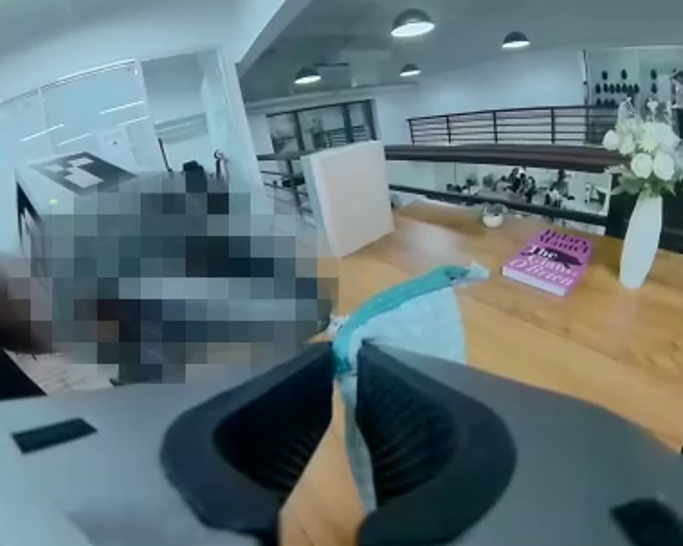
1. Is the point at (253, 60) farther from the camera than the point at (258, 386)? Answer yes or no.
yes
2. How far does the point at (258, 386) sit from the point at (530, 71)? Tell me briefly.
Best guess: 6.46 metres.
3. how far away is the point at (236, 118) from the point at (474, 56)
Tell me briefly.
Close to 4.86 metres.
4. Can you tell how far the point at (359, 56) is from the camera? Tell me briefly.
Around 4.41 metres.
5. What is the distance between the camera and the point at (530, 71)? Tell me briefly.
Roughly 3.68 metres.
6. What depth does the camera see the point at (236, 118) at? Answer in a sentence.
The camera is 2.65 metres from the point at (236, 118).
